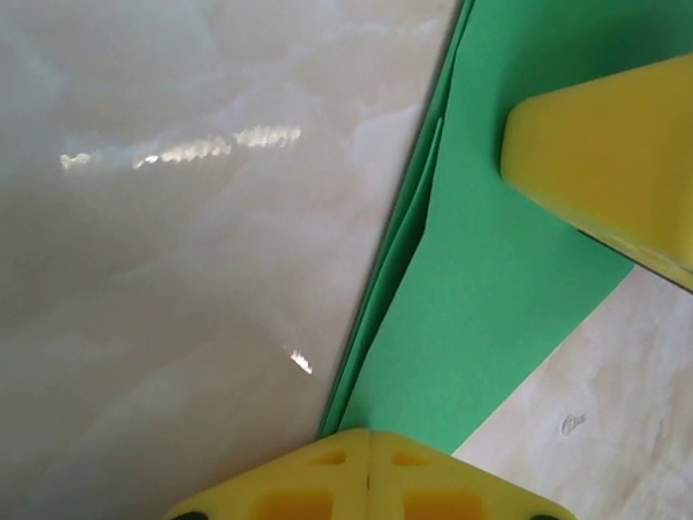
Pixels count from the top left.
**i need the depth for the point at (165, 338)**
7.0cm

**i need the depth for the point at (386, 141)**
8.6cm

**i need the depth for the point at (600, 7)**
11.6cm

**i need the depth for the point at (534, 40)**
10.4cm

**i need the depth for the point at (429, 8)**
8.7cm

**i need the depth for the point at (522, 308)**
11.8cm

